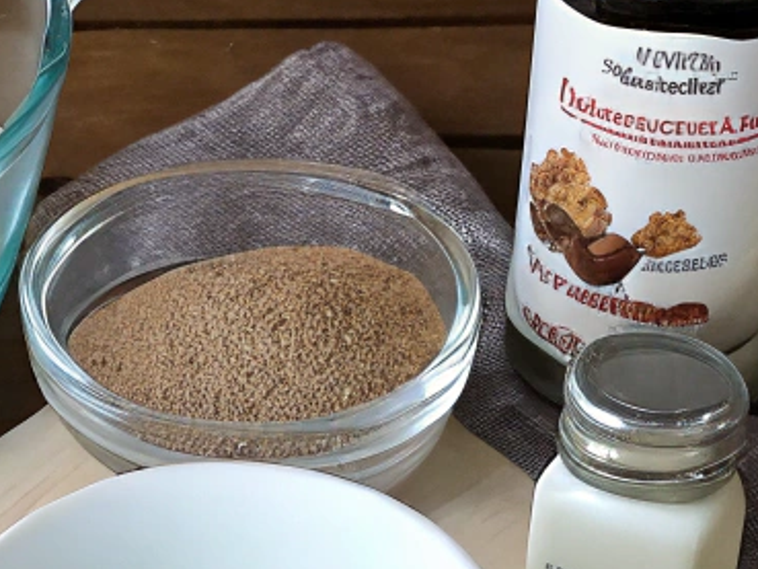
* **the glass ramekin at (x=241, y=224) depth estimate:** 80.3 centimeters.
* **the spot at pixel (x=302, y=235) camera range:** 80.2 centimeters.
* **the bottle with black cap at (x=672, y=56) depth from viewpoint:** 68.6 centimeters.
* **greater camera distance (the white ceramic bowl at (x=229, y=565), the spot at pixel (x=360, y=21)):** The spot at pixel (x=360, y=21).
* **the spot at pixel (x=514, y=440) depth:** 76.9 centimeters.
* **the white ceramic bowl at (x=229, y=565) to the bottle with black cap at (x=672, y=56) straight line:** 14.1 centimeters.
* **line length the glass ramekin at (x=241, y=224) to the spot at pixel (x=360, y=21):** 12.7 centimeters.
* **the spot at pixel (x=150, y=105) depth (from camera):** 87.4 centimeters.
